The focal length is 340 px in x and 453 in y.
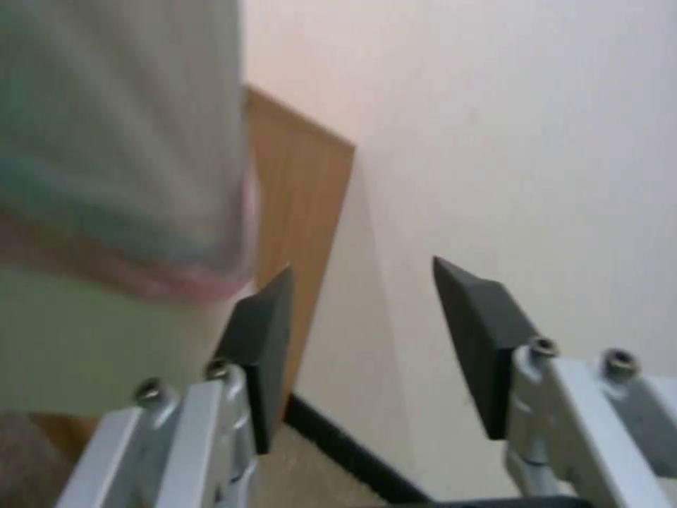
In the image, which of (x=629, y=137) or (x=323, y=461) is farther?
(x=323, y=461)

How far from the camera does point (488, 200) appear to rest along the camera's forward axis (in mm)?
551

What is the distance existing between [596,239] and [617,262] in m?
0.04

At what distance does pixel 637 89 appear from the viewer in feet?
1.56

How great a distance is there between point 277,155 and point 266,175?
0.078ft

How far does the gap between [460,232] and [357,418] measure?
0.32 meters

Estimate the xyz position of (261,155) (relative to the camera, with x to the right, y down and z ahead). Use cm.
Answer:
(-8.1, -8.0, 36.4)

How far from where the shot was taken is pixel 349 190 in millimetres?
633

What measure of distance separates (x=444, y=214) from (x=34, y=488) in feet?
2.10

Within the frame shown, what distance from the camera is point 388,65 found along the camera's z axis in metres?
0.59

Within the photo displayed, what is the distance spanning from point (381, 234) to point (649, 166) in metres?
0.39

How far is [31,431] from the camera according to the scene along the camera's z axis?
1.562ft

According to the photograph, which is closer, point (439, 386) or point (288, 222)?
point (288, 222)

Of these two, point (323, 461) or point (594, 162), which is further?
point (323, 461)

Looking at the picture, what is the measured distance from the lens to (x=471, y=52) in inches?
21.55

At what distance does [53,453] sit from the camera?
463 mm

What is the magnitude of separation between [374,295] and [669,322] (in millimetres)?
431

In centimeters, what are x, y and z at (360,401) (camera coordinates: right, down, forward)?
(4.2, 20.8, 65.3)

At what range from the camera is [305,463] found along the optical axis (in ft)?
2.14

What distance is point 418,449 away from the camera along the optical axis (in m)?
0.62

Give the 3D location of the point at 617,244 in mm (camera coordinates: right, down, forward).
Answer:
(408, -13, 494)
